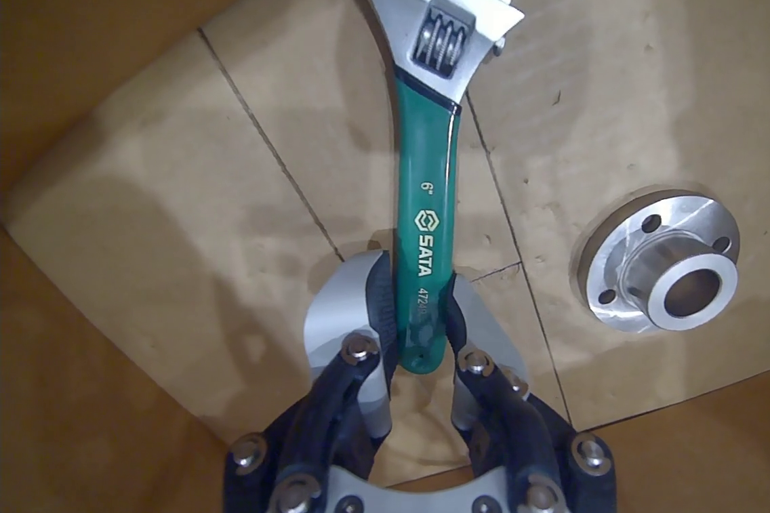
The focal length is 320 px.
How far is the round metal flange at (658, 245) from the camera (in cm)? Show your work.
Actual size: about 4.7 cm
Opposite edges: (658, 192), (658, 329)
Size in pixels = 329 - 192 = 137 px
Depth = focal length * actual size / size in pixels = 320 * 4.7 / 137 = 11.0 cm
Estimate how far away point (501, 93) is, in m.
0.097
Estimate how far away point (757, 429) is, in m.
0.132
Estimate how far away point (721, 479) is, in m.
0.126
